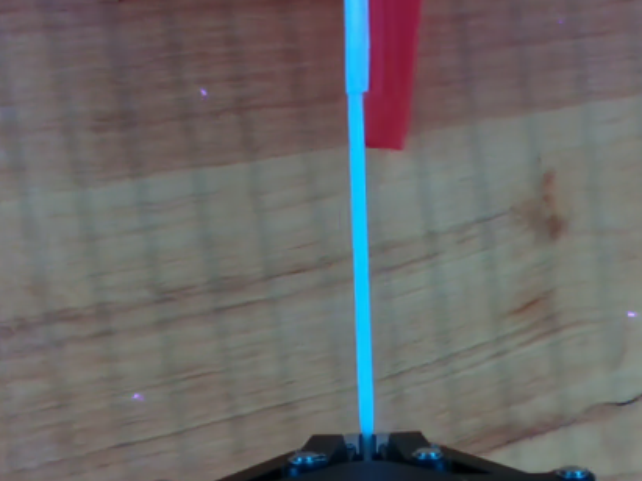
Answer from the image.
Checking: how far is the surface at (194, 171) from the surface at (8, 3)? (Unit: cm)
That's roughly 16.8 cm.
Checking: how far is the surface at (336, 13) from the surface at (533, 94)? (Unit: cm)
That's roughly 15.0 cm.
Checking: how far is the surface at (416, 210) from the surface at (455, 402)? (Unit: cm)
That's roughly 14.5 cm.
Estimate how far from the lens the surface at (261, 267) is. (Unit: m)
0.512 m, roughly.
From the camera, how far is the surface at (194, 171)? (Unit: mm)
About 510 mm.
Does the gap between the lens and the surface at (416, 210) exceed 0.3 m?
Yes.
